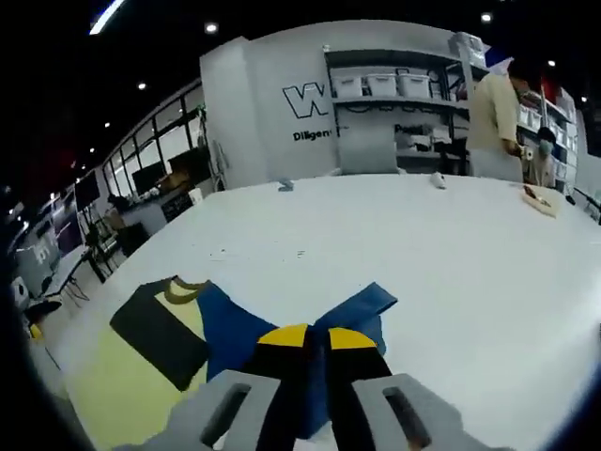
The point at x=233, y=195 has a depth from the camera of ninety-two centimetres.
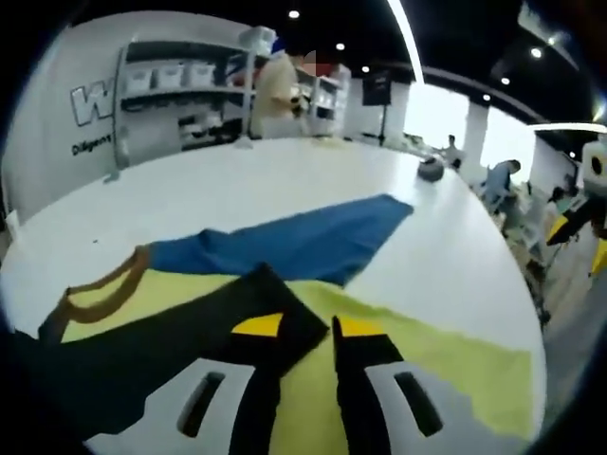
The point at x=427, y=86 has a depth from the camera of three hundred sixty centimetres.
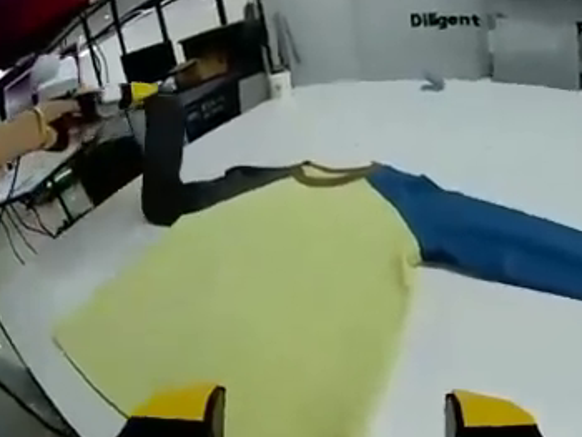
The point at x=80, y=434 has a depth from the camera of twenty-one centimetres.
